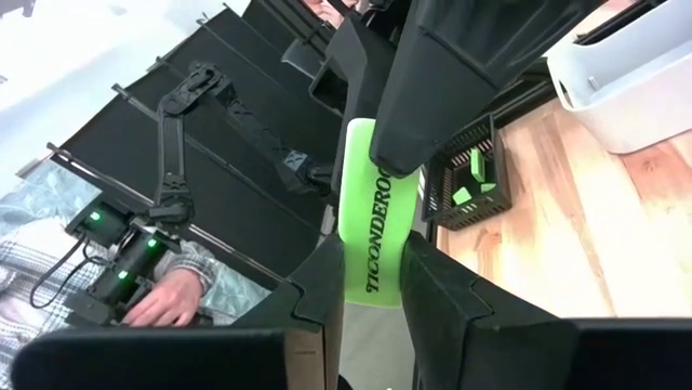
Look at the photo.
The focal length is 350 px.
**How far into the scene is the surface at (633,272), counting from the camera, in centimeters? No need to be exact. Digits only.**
29

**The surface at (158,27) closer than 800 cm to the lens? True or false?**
true

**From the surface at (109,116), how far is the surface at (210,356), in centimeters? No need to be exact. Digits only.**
264

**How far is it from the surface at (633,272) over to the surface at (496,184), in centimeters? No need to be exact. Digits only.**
15

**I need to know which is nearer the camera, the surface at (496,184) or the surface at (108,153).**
surface at (496,184)

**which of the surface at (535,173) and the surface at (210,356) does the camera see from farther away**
surface at (535,173)

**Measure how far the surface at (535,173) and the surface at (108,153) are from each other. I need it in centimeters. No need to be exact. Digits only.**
229

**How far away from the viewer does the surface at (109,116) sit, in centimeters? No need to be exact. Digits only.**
219

